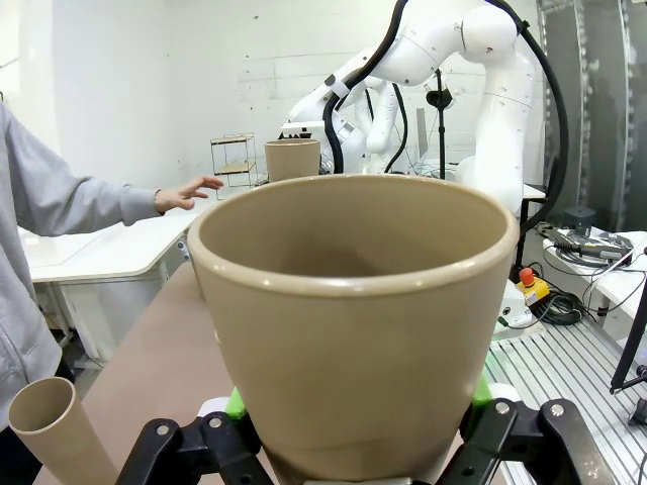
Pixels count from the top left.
Query: What's the distance from my viewpoint to the surface at (341, 377)? Use mm.
Result: 71 mm
Query: I want to know how far the surface at (511, 120) is from the surface at (574, 84). Use mm.
Result: 3296 mm
Query: In terms of distance from the camera, does the surface at (314, 368) exceed the surface at (511, 120)?
Result: No
Query: Camera-wise, the surface at (286, 411) or the surface at (574, 84), which is closer?
Result: The surface at (286, 411)
Query: Distance of the surface at (380, 26) from the lens? Use mm.
Result: 3099 mm
Query: What's the distance from my viewpoint to the surface at (273, 447)? Use mm.
Result: 94 mm
Query: Q: distance between the surface at (273, 447) and the surface at (314, 368)? Use mm.
Result: 42 mm
